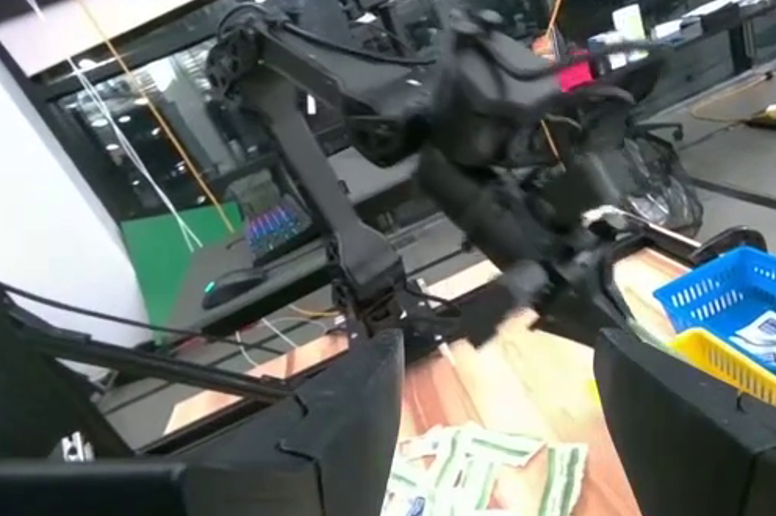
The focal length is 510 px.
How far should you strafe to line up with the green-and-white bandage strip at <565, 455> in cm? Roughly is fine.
right by 8
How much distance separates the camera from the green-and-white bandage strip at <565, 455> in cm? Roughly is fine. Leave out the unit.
43
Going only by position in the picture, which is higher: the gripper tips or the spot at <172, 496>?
the gripper tips
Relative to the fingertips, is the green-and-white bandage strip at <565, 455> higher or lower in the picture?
lower
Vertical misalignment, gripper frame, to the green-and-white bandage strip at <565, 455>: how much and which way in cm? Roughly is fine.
down by 25
